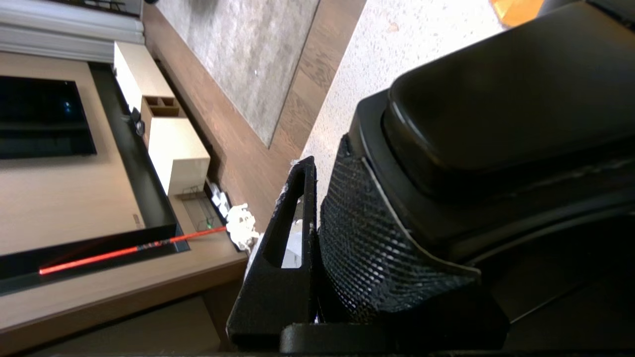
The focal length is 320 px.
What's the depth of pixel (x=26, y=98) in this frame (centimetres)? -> 266.1 cm
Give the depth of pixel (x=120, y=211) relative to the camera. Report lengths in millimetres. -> 2339 mm
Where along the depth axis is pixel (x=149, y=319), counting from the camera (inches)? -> 108.8 in
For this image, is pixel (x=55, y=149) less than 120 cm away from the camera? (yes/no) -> no
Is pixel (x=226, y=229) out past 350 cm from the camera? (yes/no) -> no
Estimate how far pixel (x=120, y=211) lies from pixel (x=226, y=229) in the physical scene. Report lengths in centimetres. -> 77.4 cm
